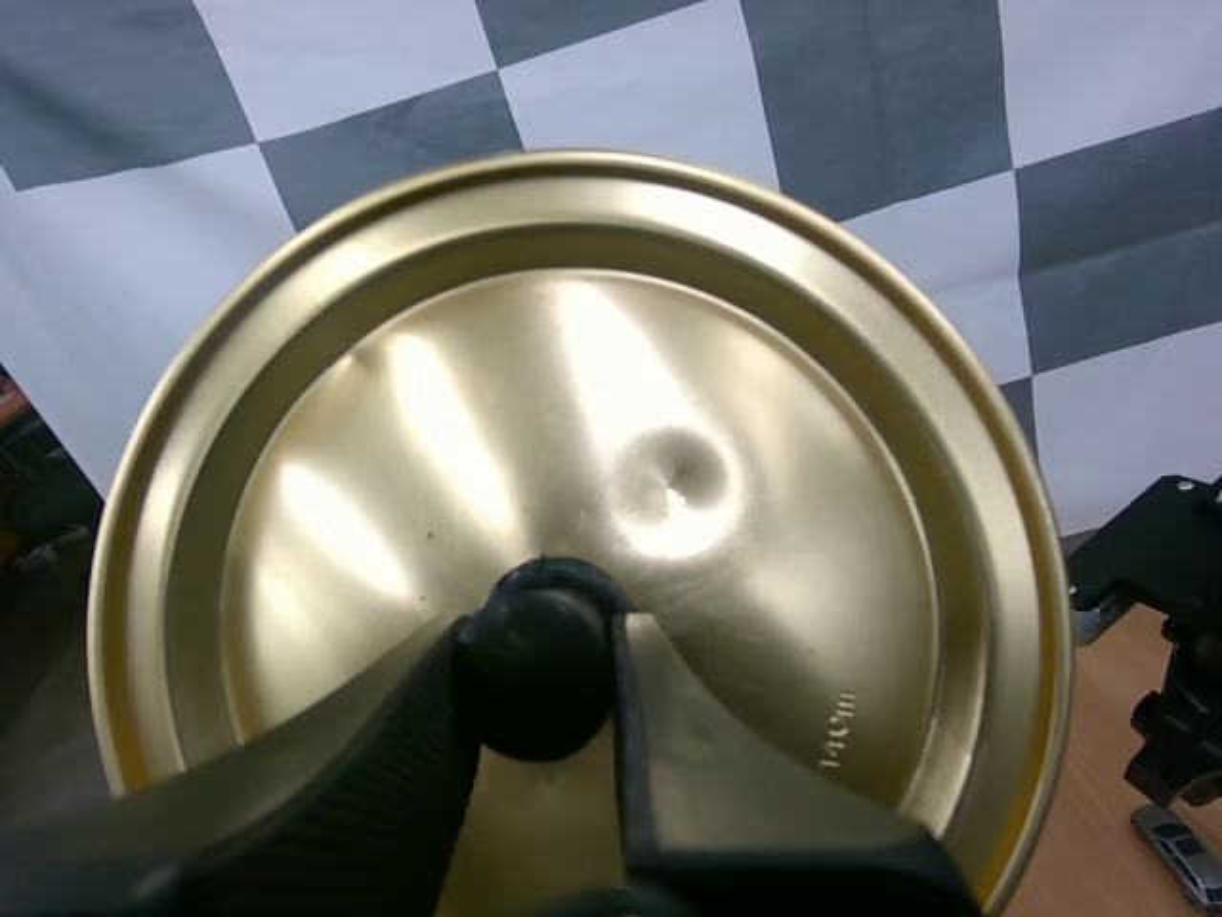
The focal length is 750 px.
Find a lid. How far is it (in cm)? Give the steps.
Pixel: (631, 363)
Opposite edges: (133, 441), (1059, 562)
Size in pixels = √((1059 − 133)² + (562 − 441)²) = 934 px
True size ≈ 18.1 cm
Distance from the camera = focal length × true size ÷ size in pixels = 750 × 18.1 ÷ 934 = 14.5 cm
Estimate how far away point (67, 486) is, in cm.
248.2
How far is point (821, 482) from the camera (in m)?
0.150
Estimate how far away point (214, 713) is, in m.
0.153
